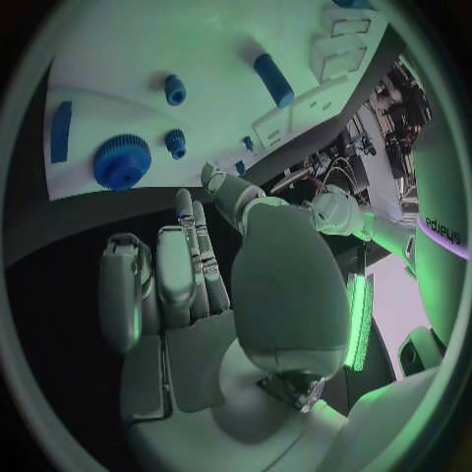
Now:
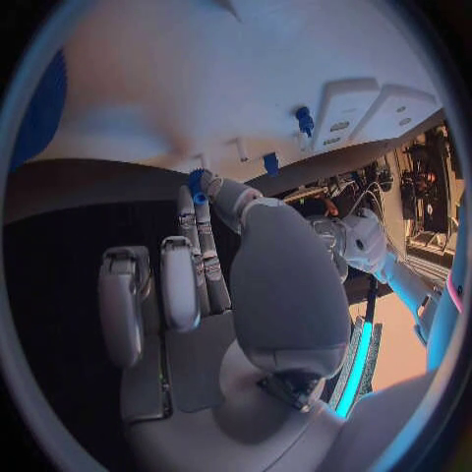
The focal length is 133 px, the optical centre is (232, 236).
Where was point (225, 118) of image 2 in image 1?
[206, 156]
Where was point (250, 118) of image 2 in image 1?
[218, 152]
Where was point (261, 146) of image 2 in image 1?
[230, 160]
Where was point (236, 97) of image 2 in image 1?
[209, 148]
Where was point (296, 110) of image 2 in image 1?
[242, 139]
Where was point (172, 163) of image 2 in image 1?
[181, 184]
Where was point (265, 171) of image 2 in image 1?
[240, 172]
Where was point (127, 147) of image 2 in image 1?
[159, 180]
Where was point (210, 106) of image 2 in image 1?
[198, 155]
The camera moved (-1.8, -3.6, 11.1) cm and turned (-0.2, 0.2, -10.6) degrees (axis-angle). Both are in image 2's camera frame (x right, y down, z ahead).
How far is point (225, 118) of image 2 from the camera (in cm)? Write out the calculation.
In image 1: (206, 156)
Lens distortion: too large to triangulate
Depth by eye ≈ 9.2 cm
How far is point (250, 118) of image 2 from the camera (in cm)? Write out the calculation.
In image 1: (218, 152)
Lens distortion: too large to triangulate
Depth by eye ≈ 9.8 cm
